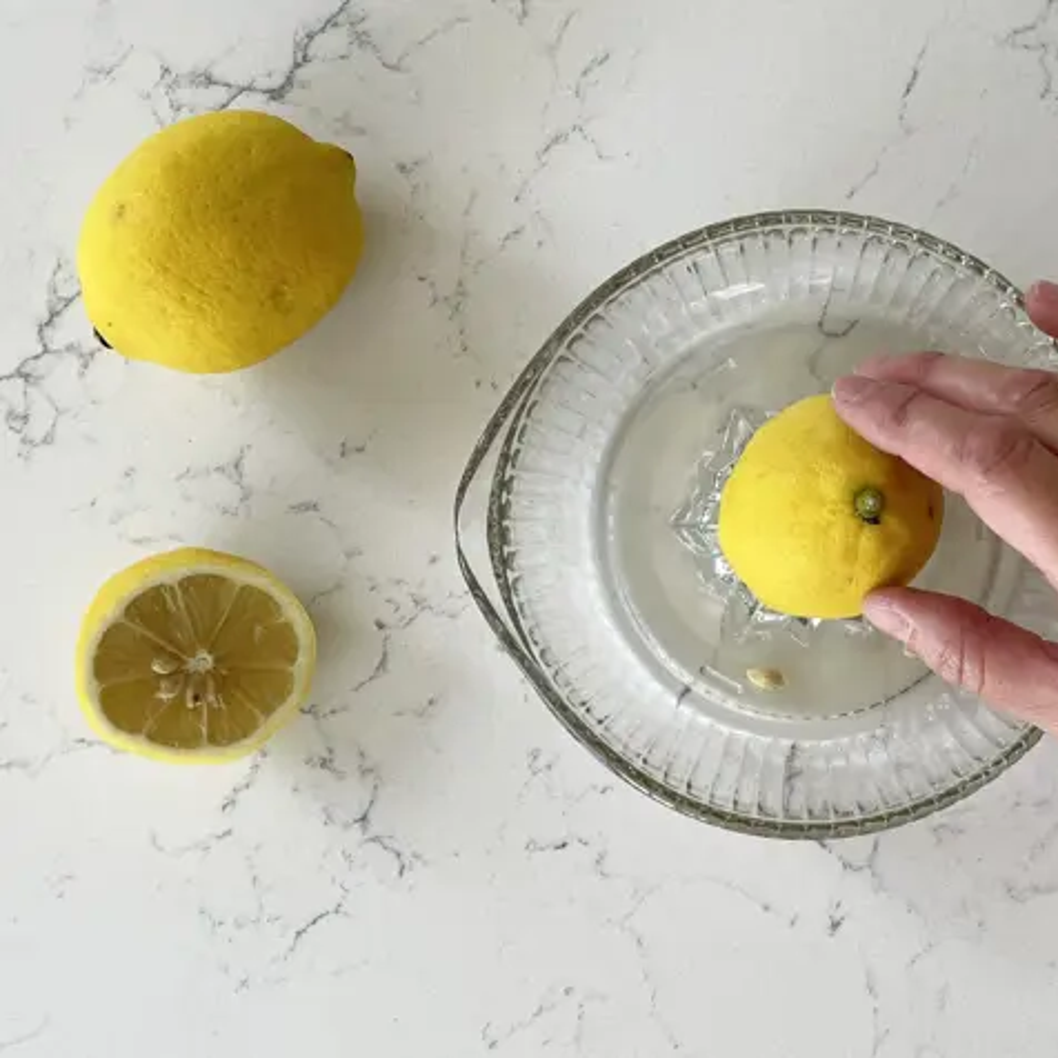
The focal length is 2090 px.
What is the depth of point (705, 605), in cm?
55.2
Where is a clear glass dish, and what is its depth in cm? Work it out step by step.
Location: (661, 567)
Edges: (714, 225), (759, 830)
Apparent size = √((759 − 714)² + (830 − 225)²) = 607 px
True size ≈ 15.8 cm
Depth = focal length × true size / apparent size = 2090 × 15.8 / 607 = 54.4 cm
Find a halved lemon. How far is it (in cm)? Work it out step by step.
Location: (194, 656)
Edges: (78, 674), (314, 639)
Apparent size = √((314 − 78)² + (674 − 639)²) = 239 px
True size ≈ 6.1 cm
Depth = focal length × true size / apparent size = 2090 × 6.1 / 239 = 53.3 cm
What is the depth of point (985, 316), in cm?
53.8
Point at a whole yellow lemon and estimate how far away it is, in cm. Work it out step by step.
Location: (218, 243)
Edges: (90, 314), (352, 167)
Apparent size = √((352 − 90)² + (314 − 167)²) = 300 px
True size ≈ 7.4 cm
Depth = focal length × true size / apparent size = 2090 × 7.4 / 300 = 51.6 cm
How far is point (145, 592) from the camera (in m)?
0.53
